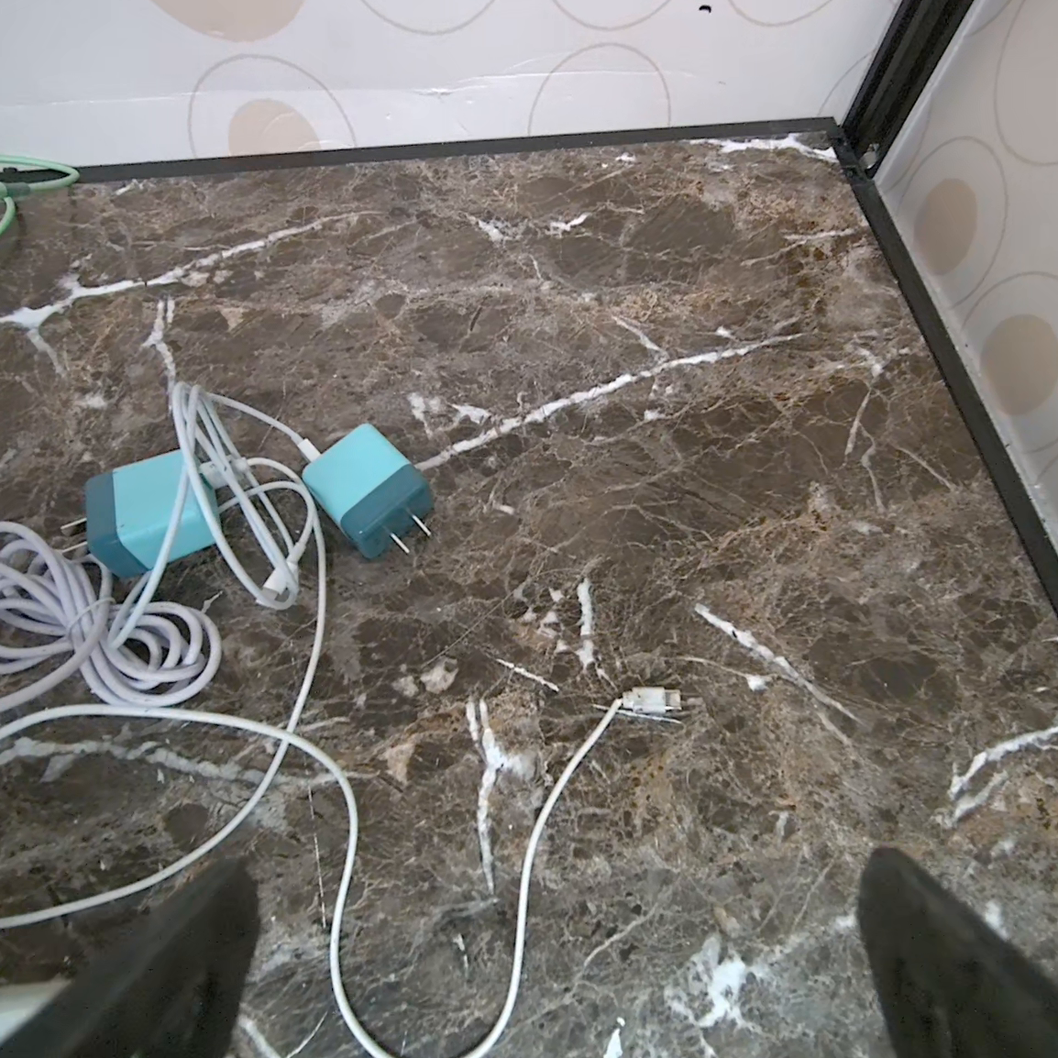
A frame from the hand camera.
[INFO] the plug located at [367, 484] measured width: 5 cm
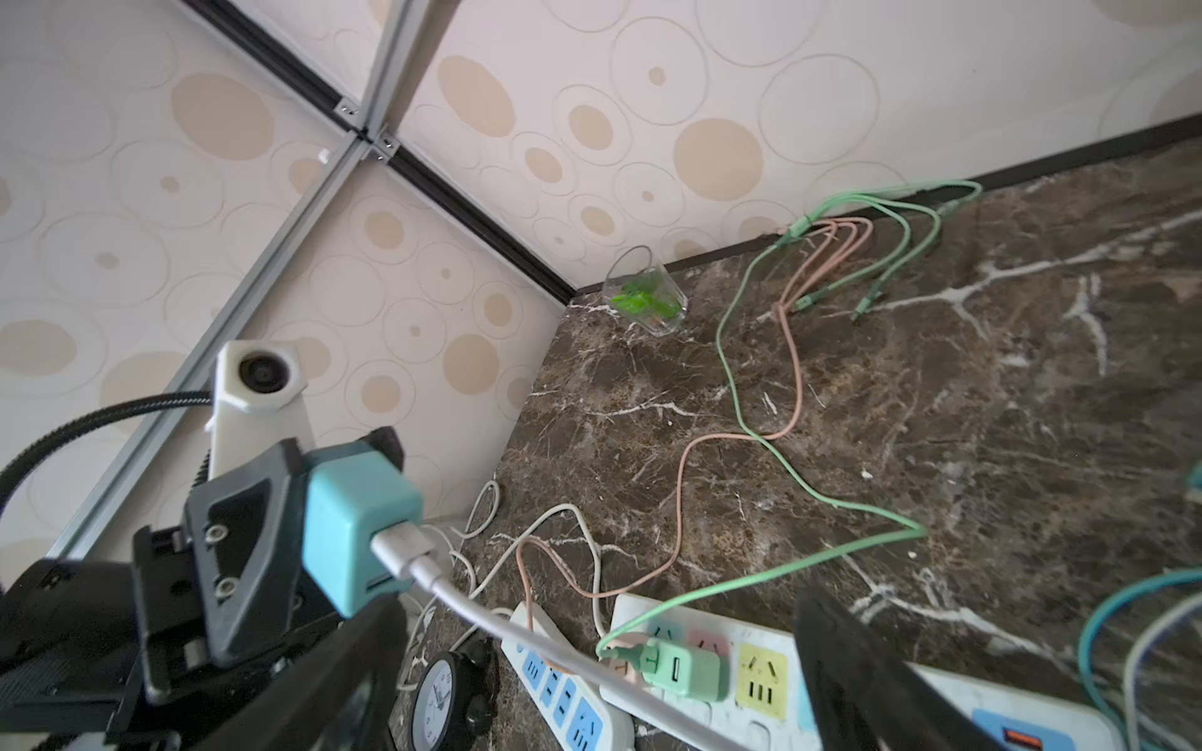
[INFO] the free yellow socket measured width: 3 cm
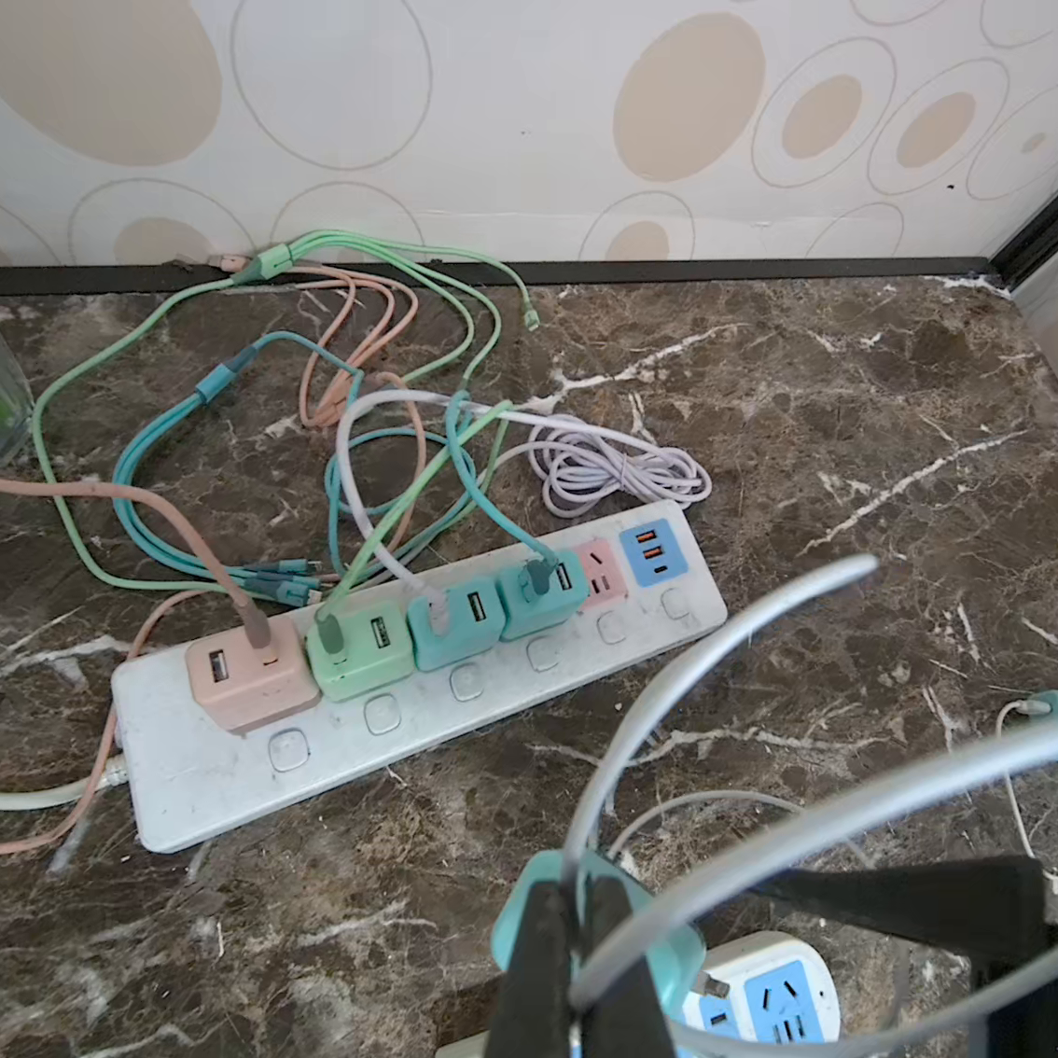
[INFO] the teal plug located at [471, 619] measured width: 4 cm
